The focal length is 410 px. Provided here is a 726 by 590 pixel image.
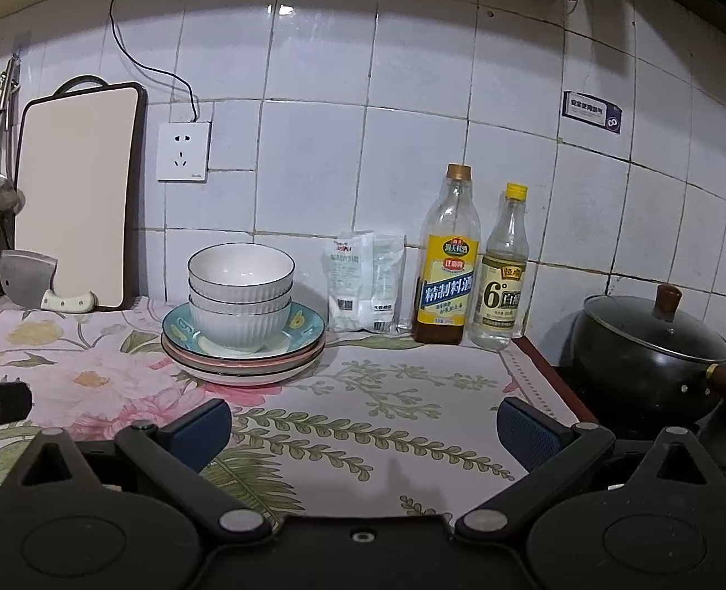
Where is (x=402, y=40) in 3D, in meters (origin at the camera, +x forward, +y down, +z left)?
(0.532, -0.382, -0.059)

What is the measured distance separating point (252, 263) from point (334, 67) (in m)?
0.316

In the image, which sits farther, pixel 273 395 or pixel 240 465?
pixel 273 395

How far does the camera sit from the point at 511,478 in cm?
32.9

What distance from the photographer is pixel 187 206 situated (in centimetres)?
60.1

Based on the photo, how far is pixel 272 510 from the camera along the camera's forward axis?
27.4cm

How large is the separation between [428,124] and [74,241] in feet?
1.956

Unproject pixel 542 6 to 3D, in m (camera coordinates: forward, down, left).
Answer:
(0.508, -0.475, -0.292)

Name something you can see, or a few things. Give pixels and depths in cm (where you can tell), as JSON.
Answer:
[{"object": "plates", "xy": [244, 354]}, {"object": "nested bowls", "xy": [240, 297], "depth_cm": 40.7}]

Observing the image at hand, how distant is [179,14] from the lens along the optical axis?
0.501 m

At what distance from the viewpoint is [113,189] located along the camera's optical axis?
1.800 feet

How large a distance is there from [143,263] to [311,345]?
374 millimetres

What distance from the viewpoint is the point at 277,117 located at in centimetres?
56.4

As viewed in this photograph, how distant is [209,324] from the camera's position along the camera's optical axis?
422 millimetres

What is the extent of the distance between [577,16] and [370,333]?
2.109 feet

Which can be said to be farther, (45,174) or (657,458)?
(45,174)

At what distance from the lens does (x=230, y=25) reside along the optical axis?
51.4 cm

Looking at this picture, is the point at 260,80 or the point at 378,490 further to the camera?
the point at 260,80
